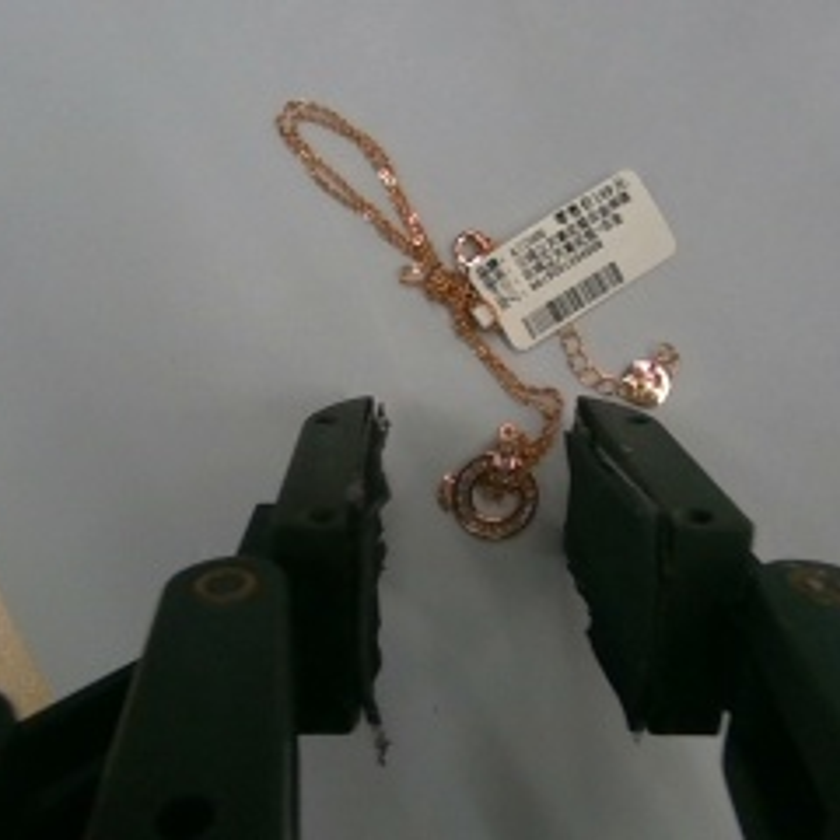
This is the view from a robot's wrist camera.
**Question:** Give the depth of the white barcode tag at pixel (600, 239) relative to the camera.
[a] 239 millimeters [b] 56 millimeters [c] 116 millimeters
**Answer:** c

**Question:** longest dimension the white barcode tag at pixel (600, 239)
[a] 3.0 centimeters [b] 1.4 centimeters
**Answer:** a

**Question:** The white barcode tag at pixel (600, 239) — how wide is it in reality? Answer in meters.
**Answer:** 0.014 meters.

